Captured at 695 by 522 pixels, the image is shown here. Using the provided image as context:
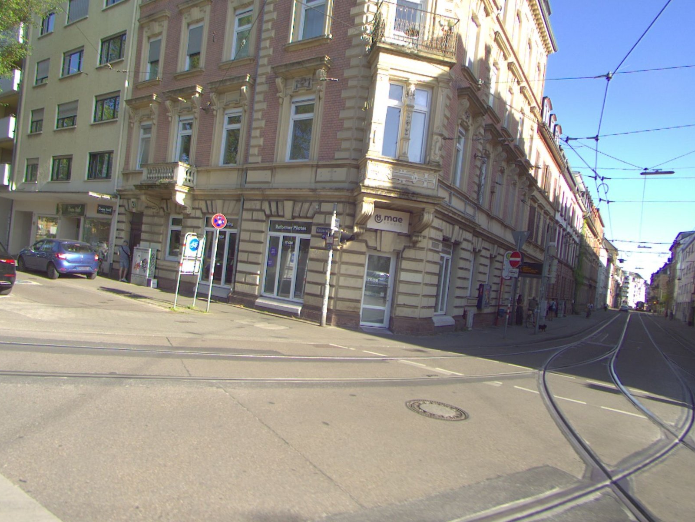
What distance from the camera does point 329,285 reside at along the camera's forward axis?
12.8 m

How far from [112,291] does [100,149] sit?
30.4 ft

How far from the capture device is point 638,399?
7.98 metres

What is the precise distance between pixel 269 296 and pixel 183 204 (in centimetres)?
528

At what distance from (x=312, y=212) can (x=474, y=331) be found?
8.14 meters

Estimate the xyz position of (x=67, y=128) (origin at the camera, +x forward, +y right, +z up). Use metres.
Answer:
(22.36, -14.85, 6.77)

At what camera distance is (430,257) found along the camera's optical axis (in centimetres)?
1361

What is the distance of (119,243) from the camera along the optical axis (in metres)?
19.1

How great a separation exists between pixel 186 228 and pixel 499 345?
12.2m

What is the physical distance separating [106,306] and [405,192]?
864 cm

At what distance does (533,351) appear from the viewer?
43.8 feet

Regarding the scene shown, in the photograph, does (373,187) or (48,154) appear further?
(48,154)

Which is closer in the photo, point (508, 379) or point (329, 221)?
point (508, 379)

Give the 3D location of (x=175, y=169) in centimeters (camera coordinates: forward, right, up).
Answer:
(1611, -652, 332)

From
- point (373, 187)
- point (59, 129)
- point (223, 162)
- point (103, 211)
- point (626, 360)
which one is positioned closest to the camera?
point (373, 187)

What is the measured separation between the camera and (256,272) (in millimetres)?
14440

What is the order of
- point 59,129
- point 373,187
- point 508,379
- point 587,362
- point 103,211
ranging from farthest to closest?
1. point 59,129
2. point 103,211
3. point 587,362
4. point 373,187
5. point 508,379

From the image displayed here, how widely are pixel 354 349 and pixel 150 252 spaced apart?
38.3 ft

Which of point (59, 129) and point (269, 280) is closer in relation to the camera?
point (269, 280)

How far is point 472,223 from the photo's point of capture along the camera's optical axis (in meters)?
16.3

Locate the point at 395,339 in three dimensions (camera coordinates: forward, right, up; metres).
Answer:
(11.74, 1.30, -2.08)

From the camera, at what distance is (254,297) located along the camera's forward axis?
1448cm

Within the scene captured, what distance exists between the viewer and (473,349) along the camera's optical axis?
39.3ft
